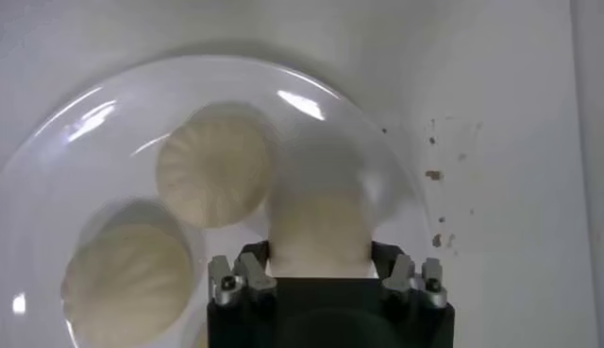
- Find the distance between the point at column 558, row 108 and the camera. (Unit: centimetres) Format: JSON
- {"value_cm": 28.6}
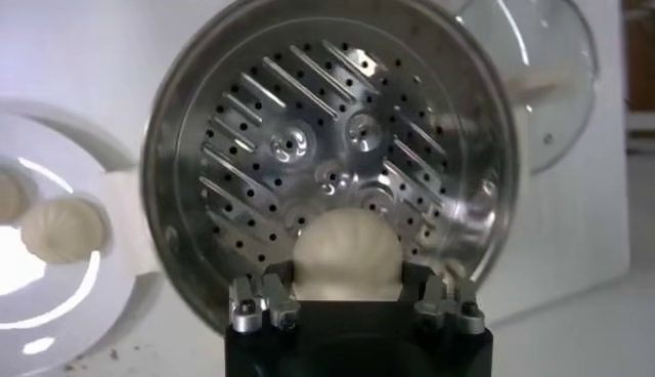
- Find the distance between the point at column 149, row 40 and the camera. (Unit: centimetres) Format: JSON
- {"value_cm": 40.8}
